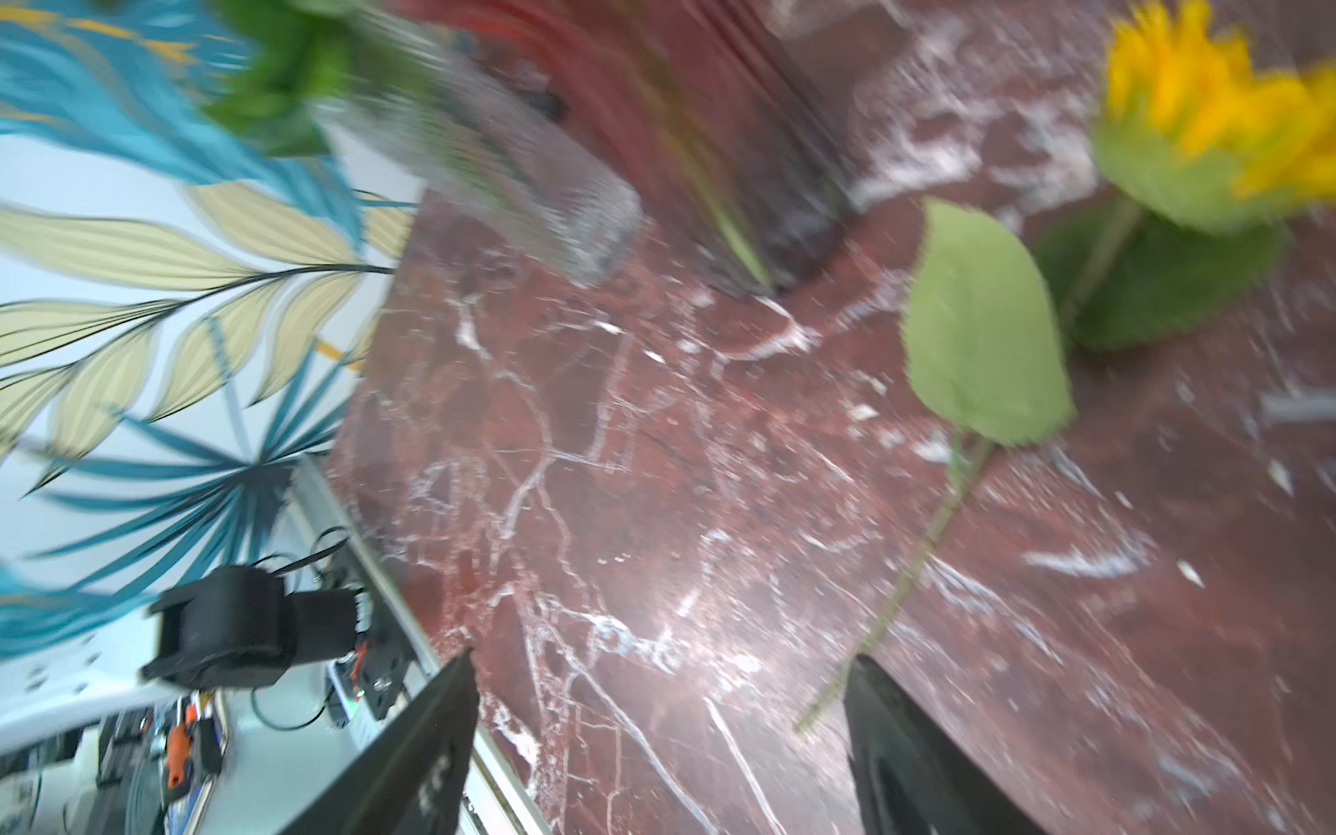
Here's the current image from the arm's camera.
the leaf at (981, 325) major axis length: 0.091m
camera-to-leaf at (981, 325) distance: 0.175m
